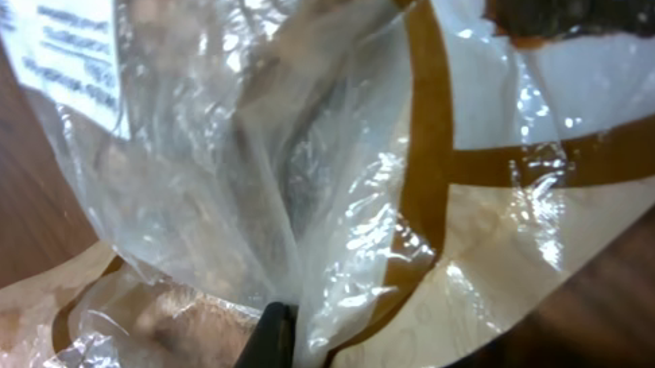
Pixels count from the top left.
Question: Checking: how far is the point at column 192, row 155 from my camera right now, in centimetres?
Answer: 12.8 cm

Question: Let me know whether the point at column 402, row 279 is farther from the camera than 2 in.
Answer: yep

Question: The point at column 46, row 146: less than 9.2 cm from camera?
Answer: nope

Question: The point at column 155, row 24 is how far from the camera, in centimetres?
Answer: 13.4 cm

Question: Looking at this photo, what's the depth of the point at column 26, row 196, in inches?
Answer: 9.6 in

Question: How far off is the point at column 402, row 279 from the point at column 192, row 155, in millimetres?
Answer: 74 mm

